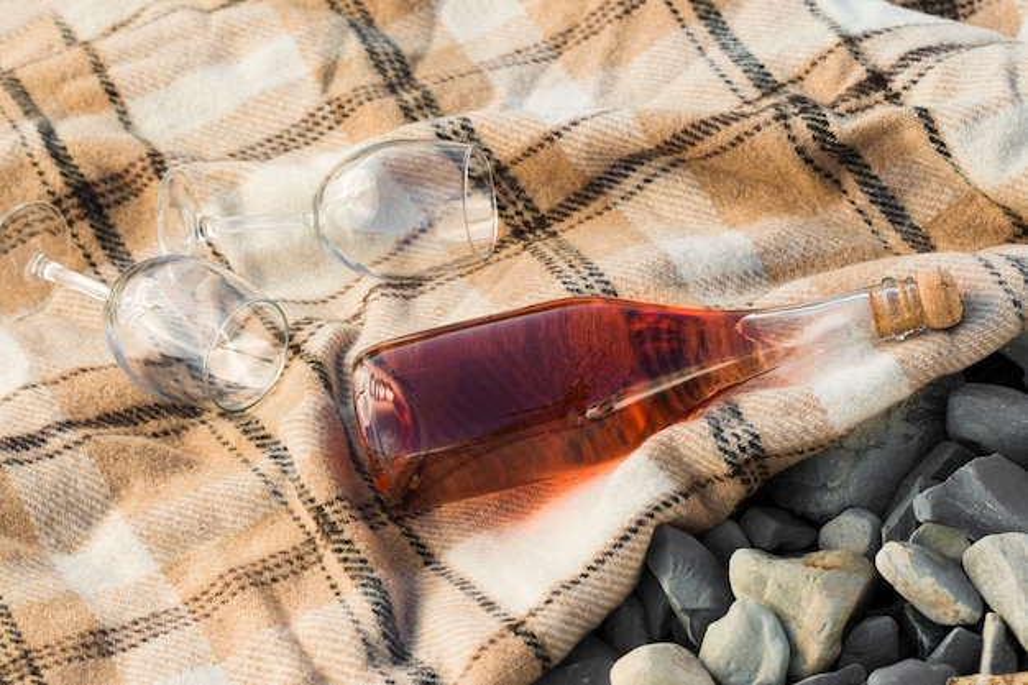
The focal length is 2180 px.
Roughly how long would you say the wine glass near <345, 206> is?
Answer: 177 millimeters
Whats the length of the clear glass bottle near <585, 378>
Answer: 286 millimeters
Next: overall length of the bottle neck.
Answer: 86 millimeters
